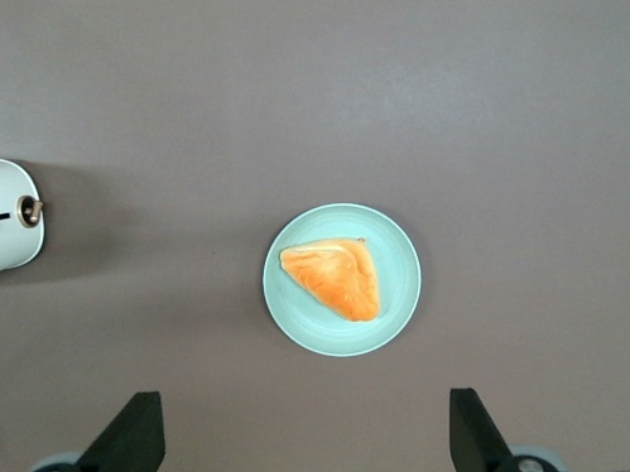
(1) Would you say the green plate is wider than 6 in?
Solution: Yes.
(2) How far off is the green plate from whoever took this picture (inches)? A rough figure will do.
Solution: 25 in.
